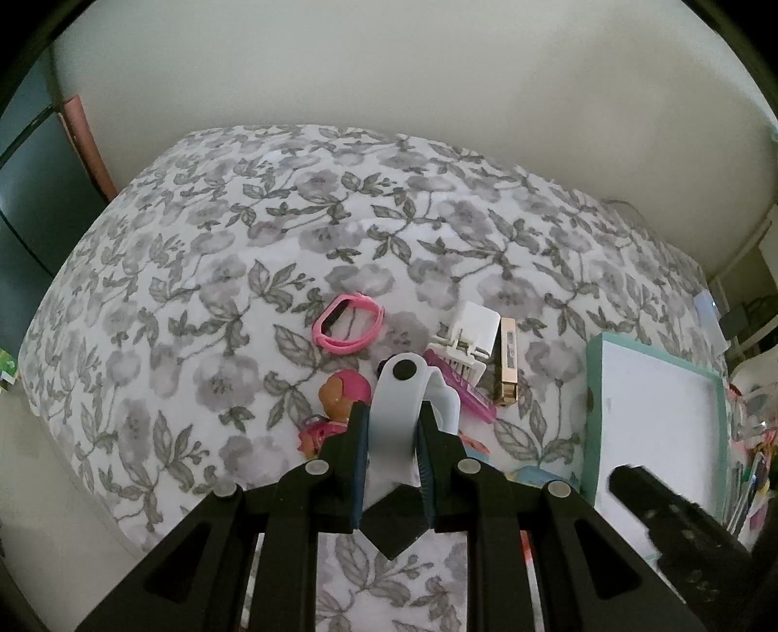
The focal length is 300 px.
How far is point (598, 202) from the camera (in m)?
0.390
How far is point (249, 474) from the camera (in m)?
0.207
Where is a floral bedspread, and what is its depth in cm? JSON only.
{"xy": [174, 369], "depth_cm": 24.3}
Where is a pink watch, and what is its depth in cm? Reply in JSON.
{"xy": [341, 347], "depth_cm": 24.6}
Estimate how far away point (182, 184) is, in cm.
38.8
